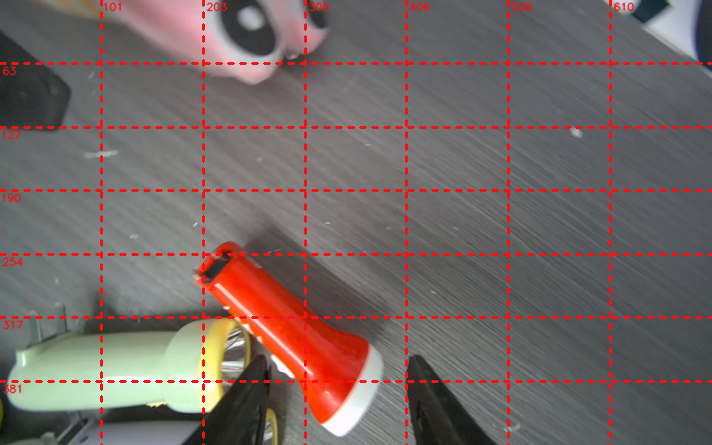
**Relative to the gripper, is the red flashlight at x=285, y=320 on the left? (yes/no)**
Yes

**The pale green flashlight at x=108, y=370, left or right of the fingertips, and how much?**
Left by 13.0 cm

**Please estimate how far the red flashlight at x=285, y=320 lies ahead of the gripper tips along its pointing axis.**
Approximately 3.3 cm

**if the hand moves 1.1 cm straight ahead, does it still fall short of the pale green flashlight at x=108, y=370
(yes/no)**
Yes

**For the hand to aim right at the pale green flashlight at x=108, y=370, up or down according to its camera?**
Down

